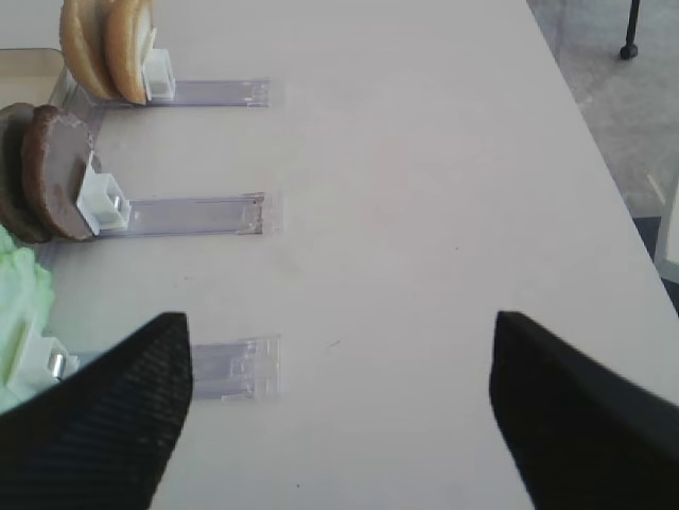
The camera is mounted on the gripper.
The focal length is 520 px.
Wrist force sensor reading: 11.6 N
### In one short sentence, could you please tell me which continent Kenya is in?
Kenya is in Africa.

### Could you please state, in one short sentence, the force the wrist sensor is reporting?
The wrist sensor is reporting a force of 11.6 N.

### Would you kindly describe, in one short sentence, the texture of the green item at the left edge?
It looks crinkled and ruffled, like a leaf.

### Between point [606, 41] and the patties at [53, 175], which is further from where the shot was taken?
Point [606, 41]

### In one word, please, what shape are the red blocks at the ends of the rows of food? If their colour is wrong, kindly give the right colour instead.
White

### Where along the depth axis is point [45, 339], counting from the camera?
0.263 meters

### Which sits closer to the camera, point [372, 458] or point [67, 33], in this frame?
Point [372, 458]

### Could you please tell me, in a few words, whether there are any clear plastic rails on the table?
Yes, there are.

